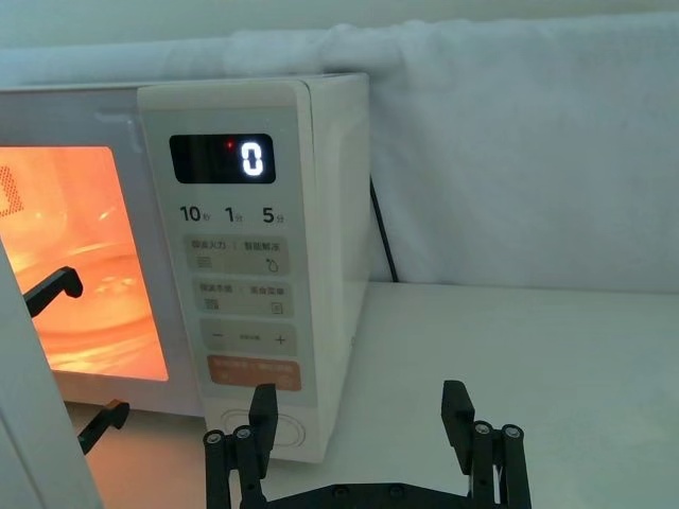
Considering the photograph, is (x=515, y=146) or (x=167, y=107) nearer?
(x=167, y=107)

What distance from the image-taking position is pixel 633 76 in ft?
1.308

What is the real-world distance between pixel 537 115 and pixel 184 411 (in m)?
0.426

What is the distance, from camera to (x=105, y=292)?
0.436 metres

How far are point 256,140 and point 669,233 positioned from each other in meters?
0.479

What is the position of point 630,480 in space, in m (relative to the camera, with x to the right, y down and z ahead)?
(0.197, 0.151, 0.279)

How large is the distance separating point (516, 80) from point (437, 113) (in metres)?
0.082

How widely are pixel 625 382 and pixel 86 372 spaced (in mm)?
439

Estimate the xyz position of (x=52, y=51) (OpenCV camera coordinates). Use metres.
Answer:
(-0.343, -0.247, 0.495)

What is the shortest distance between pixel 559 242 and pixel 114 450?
1.600 ft

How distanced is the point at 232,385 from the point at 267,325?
5.4cm

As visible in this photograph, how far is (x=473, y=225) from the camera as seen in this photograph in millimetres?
494

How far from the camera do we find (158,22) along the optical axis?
513 millimetres

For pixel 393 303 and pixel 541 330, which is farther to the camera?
pixel 393 303

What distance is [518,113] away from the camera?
1.417 feet

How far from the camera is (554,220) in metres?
0.472

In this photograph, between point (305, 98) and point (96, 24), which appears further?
point (96, 24)

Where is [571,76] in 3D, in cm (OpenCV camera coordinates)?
(23.0, -17.8, 40.9)

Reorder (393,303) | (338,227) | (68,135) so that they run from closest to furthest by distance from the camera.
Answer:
(68,135) → (338,227) → (393,303)

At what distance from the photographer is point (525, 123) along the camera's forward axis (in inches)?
17.10

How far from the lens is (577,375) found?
0.372 m

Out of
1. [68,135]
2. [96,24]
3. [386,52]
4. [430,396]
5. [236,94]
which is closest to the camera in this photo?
[236,94]

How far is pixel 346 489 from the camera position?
0.127 m
